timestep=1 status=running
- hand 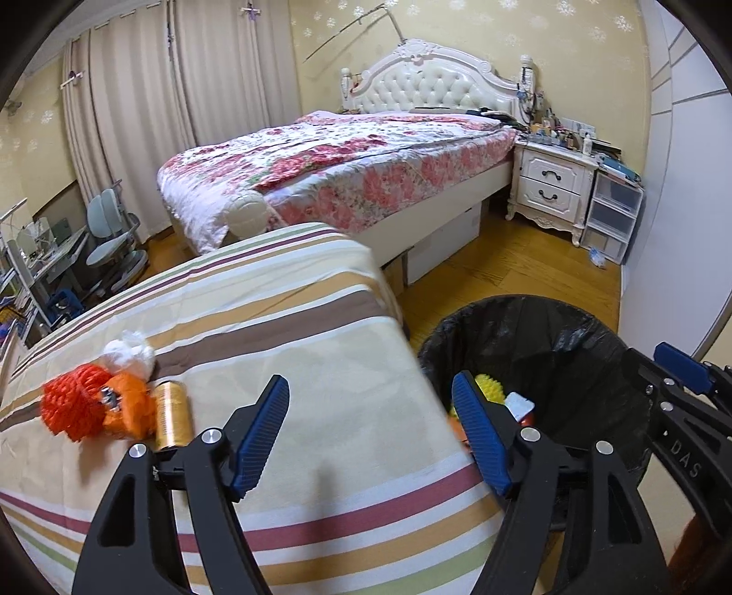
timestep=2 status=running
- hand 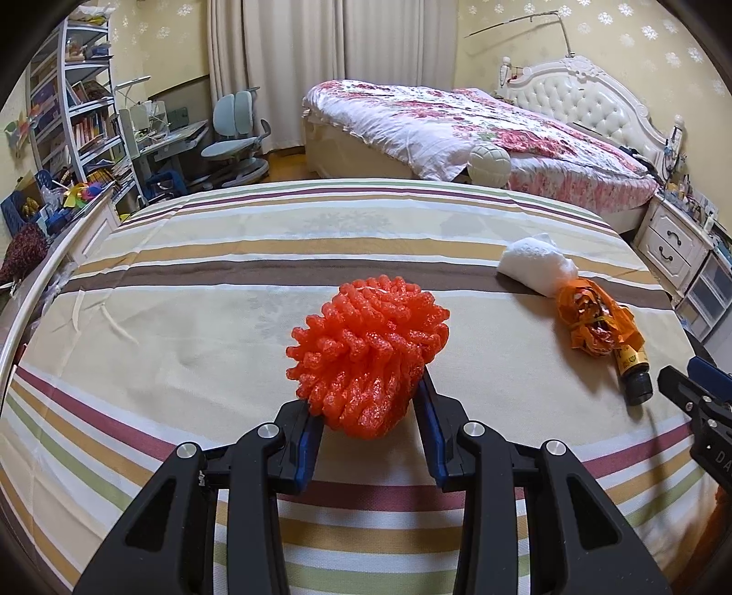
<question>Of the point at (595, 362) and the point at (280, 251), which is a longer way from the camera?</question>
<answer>The point at (280, 251).</answer>
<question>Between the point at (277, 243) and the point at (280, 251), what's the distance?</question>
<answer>1.3 centimeters.</answer>
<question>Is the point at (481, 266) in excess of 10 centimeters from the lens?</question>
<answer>Yep.</answer>
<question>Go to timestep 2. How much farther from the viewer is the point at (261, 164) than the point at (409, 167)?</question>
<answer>139.6 centimeters.</answer>
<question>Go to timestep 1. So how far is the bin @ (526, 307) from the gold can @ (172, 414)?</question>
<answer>36.7 centimeters.</answer>
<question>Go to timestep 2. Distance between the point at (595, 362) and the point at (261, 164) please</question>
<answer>244.5 centimeters.</answer>
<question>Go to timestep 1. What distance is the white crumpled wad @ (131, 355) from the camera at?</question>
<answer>15.6 centimeters.</answer>
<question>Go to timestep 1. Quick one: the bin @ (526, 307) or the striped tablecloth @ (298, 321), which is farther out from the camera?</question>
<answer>The bin.</answer>
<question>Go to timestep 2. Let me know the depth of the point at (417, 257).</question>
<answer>20.9 centimeters.</answer>
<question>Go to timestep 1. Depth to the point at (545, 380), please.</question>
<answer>29.5 centimeters.</answer>
